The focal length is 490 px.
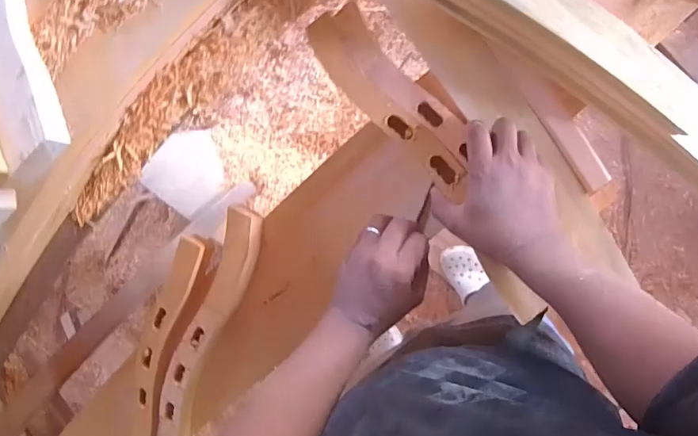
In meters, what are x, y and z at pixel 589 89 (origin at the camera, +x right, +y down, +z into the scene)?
(0.249, -0.137, 0.453)

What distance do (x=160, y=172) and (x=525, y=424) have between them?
1.12m

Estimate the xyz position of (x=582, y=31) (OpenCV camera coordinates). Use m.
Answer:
(0.221, -0.183, 0.406)

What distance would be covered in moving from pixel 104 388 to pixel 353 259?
47.0cm

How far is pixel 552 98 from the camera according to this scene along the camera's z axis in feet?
1.61

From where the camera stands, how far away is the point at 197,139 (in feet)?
4.27

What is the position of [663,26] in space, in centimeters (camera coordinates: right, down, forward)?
(38.2, -24.4, 47.7)

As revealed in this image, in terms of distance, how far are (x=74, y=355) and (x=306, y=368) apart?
61.2 centimetres

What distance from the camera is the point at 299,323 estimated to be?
589 millimetres

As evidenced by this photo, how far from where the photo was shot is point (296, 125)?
1339mm

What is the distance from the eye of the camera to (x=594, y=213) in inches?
19.06

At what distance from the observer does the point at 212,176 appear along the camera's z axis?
4.008 ft

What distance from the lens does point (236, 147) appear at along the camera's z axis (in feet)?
4.38

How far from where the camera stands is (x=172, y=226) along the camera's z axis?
1485mm

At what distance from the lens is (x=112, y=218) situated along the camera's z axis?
5.322 ft
